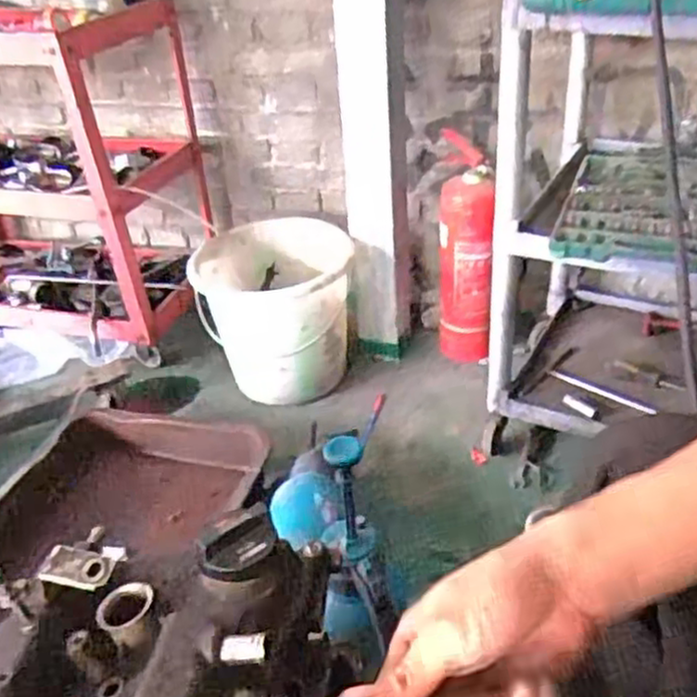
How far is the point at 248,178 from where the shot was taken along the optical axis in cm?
183.9

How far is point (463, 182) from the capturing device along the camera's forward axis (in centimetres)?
153.1

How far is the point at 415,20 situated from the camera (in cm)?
158.0

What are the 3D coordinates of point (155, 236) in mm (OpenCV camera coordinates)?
(-515, -297, 1964)

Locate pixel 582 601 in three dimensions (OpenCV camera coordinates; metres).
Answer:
(0.111, 0.120, 0.344)

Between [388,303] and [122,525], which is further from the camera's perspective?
[388,303]

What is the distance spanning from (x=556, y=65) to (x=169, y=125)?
36.71 inches

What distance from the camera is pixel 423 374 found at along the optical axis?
5.420 ft

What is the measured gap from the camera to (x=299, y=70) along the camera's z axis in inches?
65.86

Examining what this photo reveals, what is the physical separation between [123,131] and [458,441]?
3.680 ft

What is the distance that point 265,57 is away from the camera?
5.459 feet

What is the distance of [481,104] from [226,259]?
2.094 ft

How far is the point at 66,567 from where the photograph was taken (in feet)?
1.392

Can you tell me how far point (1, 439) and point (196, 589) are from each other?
116.7 centimetres

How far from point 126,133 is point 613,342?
49.57 inches

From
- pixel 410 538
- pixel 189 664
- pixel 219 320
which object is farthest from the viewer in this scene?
pixel 219 320

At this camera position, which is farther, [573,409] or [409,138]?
[409,138]

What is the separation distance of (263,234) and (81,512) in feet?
2.344

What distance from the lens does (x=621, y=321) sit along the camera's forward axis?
1564 mm

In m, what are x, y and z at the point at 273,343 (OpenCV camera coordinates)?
(-0.149, -0.010, 1.468)

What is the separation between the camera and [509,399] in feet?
4.437

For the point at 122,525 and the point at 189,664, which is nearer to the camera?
the point at 189,664

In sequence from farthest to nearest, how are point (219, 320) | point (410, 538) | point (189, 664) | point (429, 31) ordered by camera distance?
point (429, 31) > point (219, 320) > point (410, 538) > point (189, 664)
